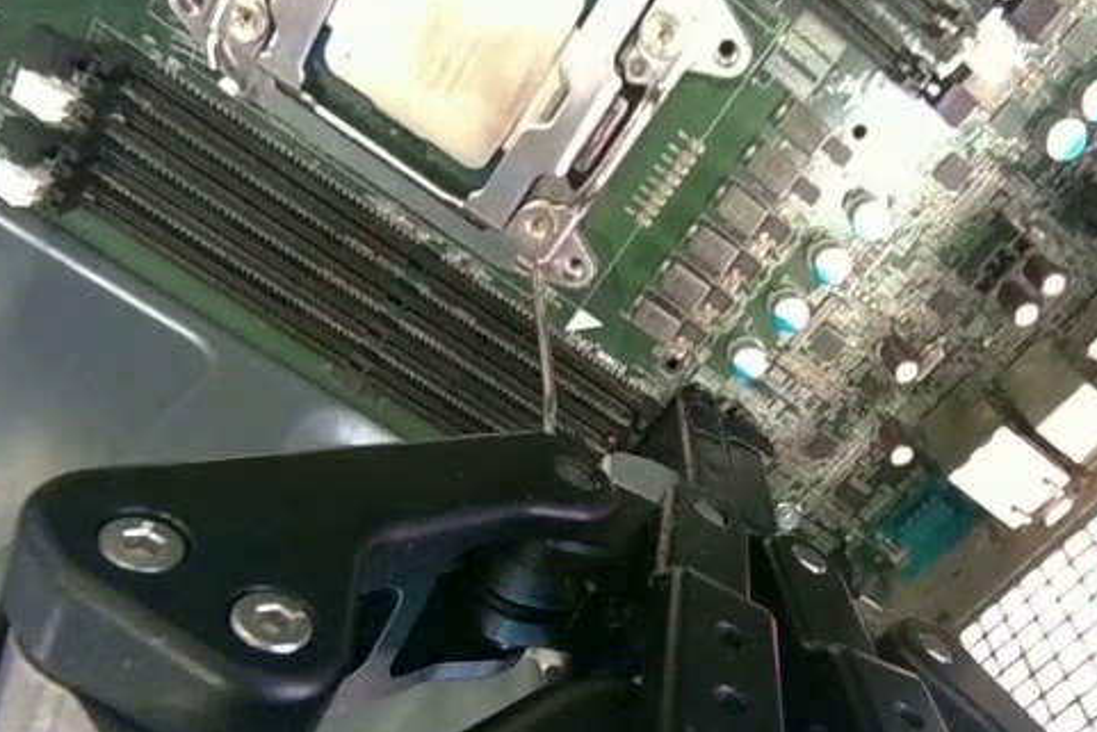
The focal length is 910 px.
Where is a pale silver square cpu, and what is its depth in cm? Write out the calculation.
Location: (452, 46)
Edge pixels: (324, 61), (555, 61)
Span in pixels = 555 - 324 = 231 px
Actual span ~ 4.6 cm
Depth = focal length * actual span / span in pixels = 910 * 4.6 / 231 = 18.1 cm
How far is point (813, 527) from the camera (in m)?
0.24
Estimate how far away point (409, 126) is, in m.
0.18
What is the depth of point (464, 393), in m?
0.22
